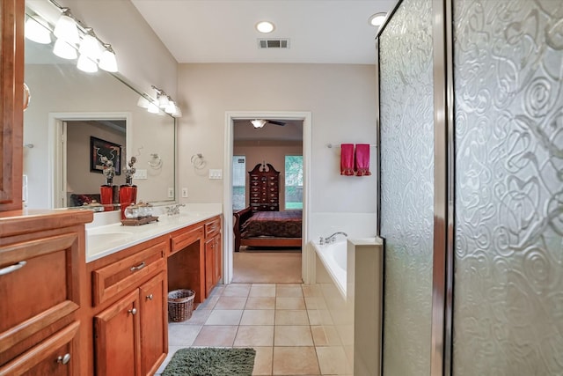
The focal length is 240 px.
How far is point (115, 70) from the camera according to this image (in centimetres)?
175

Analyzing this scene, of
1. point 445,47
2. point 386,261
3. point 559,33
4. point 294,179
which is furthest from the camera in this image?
point 294,179

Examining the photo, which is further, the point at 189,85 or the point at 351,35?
the point at 189,85

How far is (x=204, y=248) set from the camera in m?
2.30

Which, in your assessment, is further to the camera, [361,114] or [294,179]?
[294,179]

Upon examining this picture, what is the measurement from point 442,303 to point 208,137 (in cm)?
280

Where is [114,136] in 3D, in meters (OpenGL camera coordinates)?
(-1.31, 0.41, -1.86)

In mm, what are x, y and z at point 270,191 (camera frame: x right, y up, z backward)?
(-311, -100, -6668)

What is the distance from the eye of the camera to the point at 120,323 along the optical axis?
1.08 metres

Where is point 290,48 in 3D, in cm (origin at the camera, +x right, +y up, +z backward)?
(10, 155, -262)

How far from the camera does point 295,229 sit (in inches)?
168

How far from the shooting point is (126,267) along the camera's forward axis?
1136 millimetres

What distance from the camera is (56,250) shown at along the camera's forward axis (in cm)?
72

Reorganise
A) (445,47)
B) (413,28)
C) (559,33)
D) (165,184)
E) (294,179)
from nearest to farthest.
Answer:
(559,33) < (445,47) < (413,28) < (165,184) < (294,179)

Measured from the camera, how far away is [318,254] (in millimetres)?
2393

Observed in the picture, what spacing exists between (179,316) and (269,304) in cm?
83

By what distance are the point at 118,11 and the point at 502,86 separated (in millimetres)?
2552

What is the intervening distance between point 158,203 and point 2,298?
200cm

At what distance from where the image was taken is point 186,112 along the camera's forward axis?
9.53 feet

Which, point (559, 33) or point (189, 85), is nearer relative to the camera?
point (559, 33)

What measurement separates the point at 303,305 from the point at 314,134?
1.94 metres

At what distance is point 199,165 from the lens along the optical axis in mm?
2910

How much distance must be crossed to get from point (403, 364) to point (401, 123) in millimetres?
879
